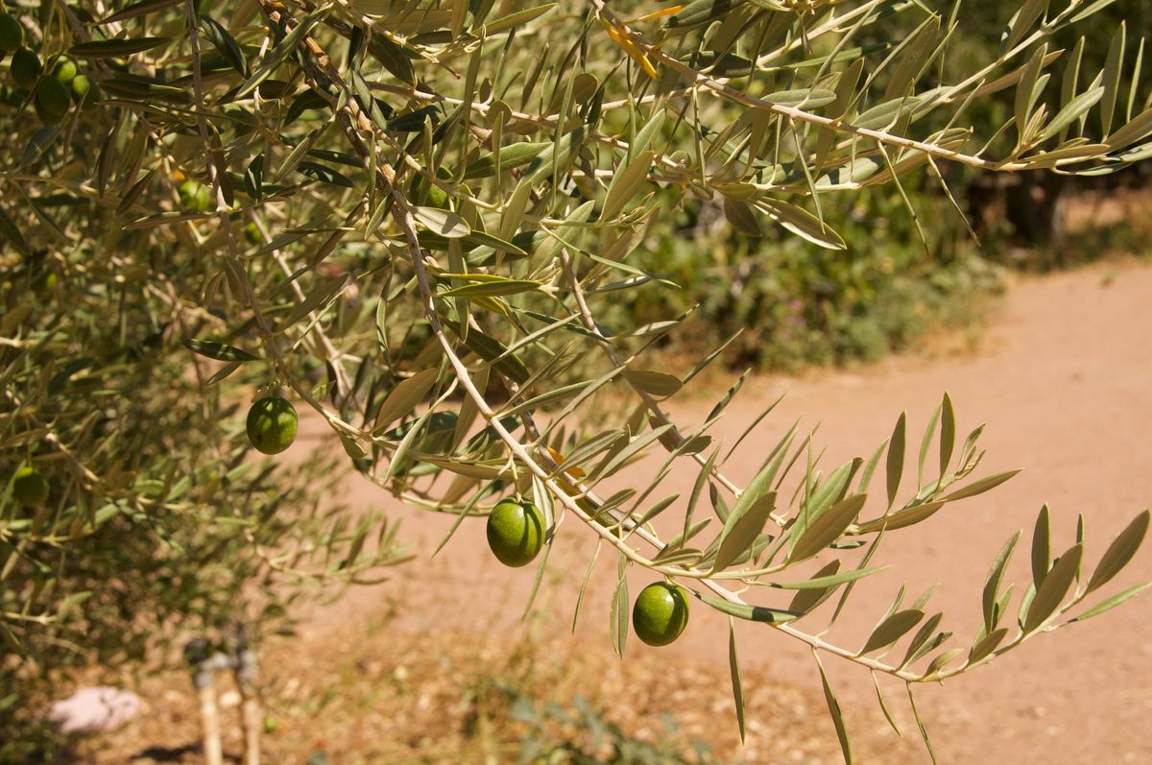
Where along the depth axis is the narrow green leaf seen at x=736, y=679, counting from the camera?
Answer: 57.4 centimetres
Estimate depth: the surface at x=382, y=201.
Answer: 60.8 centimetres
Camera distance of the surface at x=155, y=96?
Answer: 64.0 centimetres
